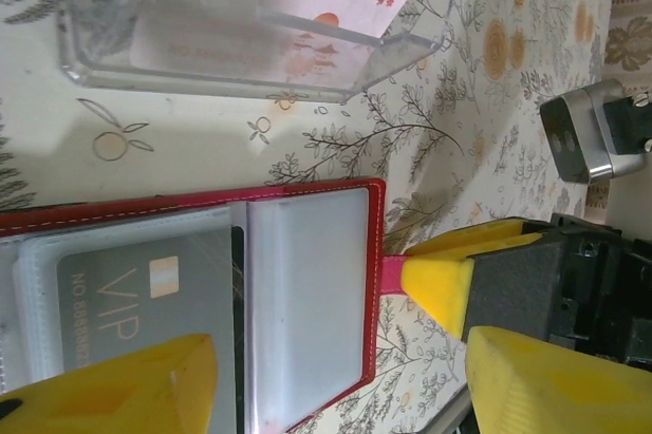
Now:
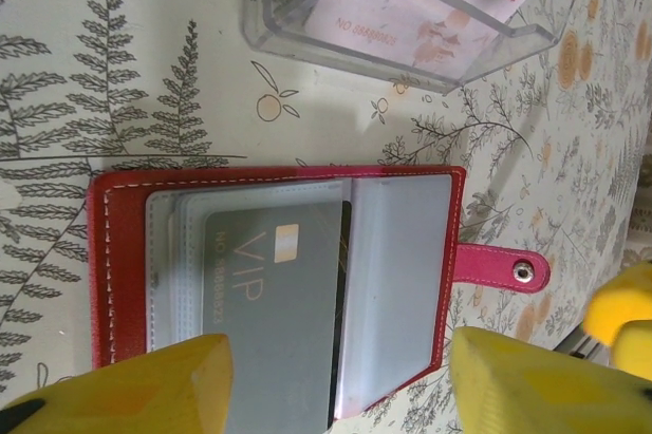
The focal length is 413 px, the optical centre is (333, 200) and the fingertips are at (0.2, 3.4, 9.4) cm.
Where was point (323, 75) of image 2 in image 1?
[180, 102]
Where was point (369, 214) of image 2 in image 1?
[266, 238]
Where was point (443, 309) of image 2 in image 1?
[372, 322]
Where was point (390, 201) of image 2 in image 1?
[290, 222]
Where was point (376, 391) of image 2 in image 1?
[297, 411]
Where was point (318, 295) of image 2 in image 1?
[211, 324]
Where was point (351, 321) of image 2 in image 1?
[259, 345]
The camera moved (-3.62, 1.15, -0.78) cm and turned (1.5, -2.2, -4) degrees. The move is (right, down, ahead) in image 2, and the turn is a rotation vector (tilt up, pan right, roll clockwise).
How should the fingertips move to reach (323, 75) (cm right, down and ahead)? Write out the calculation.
Match in image 1: (180, 102)
Lens distortion: small
Without the rotation = (180, 102) rotated by (-1.5, 2.2, 4) degrees = (205, 105)
Parallax in x = 205 - 323 = -118 px
Pixels from centre = 205 - 333 = -128 px
Depth = (focal length * move right - pixels from centre * move ahead) / parallax = (413 * (-3.62) - (-128) * (-0.78)) / (-118) = (-1495.06 - 99.84) / (-118) = -1594.9 / (-118) = 13.5 cm
Right of the camera = (x - centre x) * depth / focal length = (323 - 333) * 13.5 / 413 = -0.3 cm
Down from the camera = (y - centre y) * depth / focal length = (75 - 200) * 13.5 / 413 = -4.1 cm
From the fingertips = (right, down, depth) - fingertips = (-0.3, -4.1, 13.5) - (0.2, 3.4, 9.4) = (-0.5, -7.5, 4.1) cm
Between the fingers? no
